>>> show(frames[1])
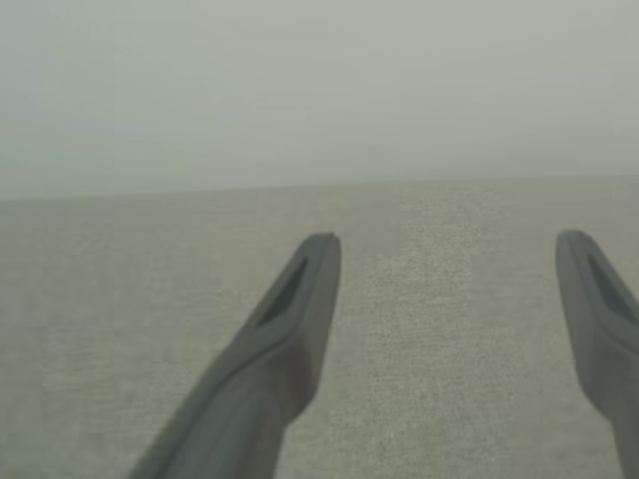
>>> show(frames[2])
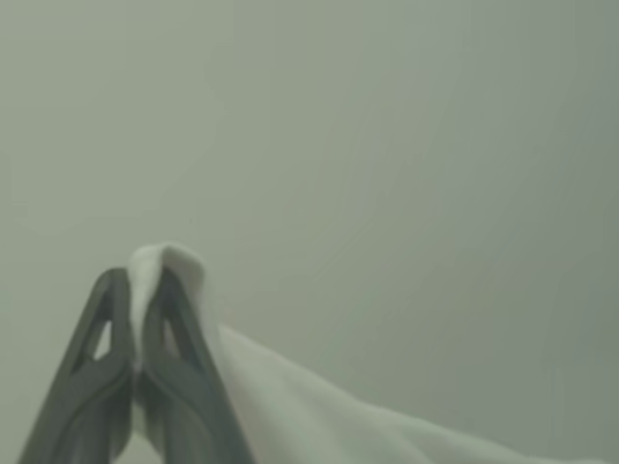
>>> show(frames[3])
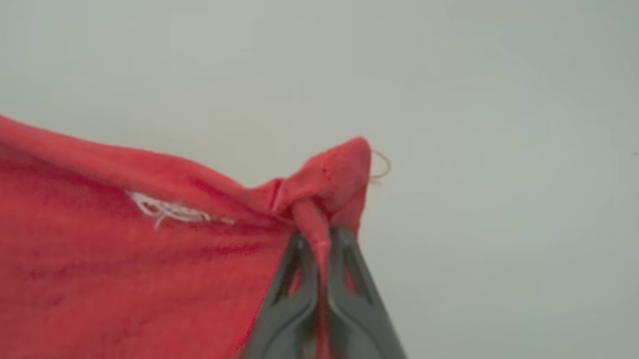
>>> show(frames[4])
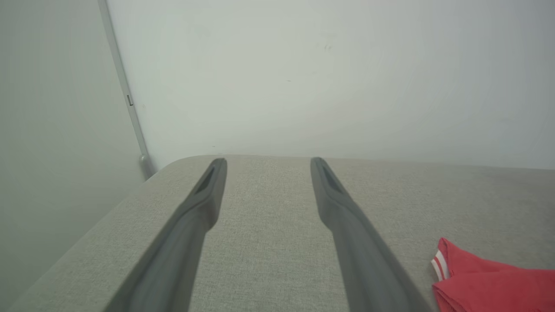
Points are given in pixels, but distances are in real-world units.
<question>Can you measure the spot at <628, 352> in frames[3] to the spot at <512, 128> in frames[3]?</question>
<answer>0.266 metres</answer>
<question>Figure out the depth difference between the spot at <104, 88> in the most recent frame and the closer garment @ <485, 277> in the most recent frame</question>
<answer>0.415 metres</answer>
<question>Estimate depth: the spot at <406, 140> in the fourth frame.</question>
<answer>0.663 metres</answer>
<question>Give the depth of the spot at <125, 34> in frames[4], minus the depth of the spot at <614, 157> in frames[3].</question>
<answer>0.265 metres</answer>
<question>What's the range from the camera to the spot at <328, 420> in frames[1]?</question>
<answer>0.239 metres</answer>
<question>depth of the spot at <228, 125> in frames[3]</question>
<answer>0.439 metres</answer>
